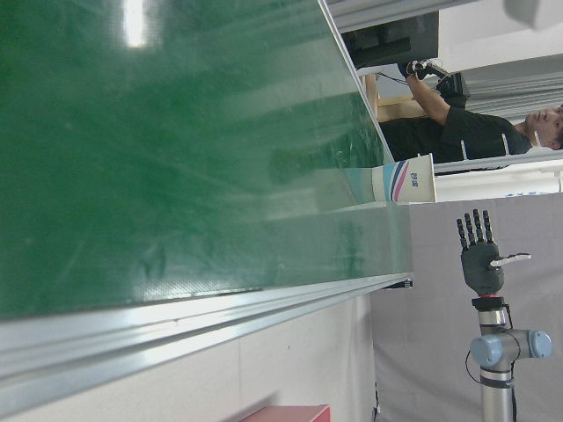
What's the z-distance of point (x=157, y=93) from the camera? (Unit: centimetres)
approximately 13.2 centimetres
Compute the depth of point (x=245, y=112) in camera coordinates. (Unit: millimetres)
approximately 192 millimetres
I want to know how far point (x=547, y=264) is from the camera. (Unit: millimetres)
approximately 1441 millimetres
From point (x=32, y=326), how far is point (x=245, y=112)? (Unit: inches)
approximately 5.2 inches
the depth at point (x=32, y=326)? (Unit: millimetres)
approximately 90 millimetres
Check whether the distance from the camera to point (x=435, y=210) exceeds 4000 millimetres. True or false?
false
